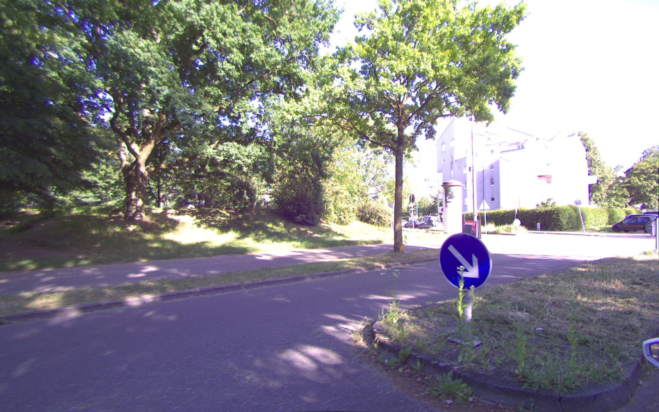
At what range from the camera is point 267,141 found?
19.6 meters

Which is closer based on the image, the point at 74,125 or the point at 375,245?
the point at 74,125

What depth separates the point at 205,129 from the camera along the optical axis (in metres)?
13.6

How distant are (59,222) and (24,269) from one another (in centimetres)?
794

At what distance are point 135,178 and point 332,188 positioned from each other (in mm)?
12695

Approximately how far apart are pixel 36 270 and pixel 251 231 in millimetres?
10566

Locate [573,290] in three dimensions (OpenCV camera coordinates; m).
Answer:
(4.44, 1.45, 6.23)

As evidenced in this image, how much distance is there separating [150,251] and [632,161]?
4005 inches

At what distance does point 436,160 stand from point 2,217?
6535cm

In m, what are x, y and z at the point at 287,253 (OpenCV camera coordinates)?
(-1.86, 1.83, 14.17)

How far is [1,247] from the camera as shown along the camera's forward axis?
502 inches

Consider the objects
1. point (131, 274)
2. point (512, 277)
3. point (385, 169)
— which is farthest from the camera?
point (385, 169)

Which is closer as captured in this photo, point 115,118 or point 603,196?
point 115,118

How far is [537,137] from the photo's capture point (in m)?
54.4

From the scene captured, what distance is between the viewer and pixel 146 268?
1069 centimetres

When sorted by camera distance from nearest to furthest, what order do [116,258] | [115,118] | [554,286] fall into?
[554,286] < [116,258] < [115,118]

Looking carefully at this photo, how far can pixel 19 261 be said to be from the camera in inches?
435

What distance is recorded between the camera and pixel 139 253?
12.9 metres

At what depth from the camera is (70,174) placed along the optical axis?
1011 centimetres

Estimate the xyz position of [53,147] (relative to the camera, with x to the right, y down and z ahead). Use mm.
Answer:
(-7959, -1668, 9667)

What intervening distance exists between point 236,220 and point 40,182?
494 inches

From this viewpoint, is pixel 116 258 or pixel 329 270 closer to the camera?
pixel 329 270

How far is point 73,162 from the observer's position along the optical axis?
33.3 ft
